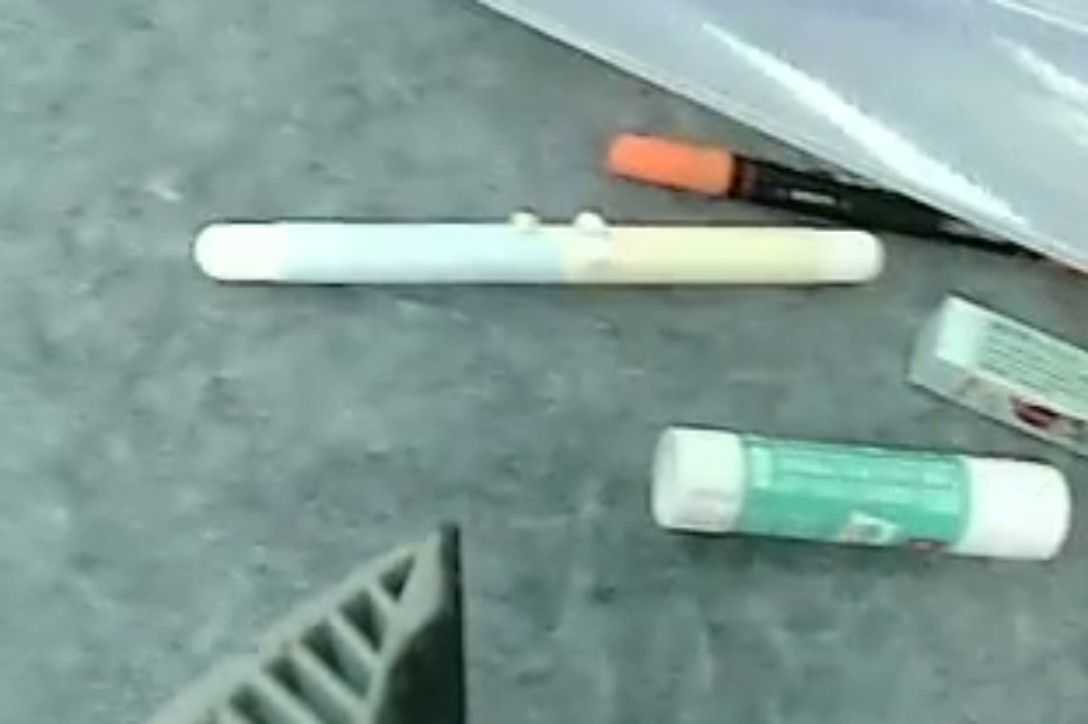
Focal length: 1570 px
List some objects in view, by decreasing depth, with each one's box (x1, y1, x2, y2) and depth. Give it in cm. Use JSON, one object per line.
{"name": "pastel pen", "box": [609, 133, 1032, 259], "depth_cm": 33.8}
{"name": "pastel pen", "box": [192, 213, 885, 287], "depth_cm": 31.9}
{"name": "green glue stick", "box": [651, 427, 1071, 560], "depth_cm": 30.1}

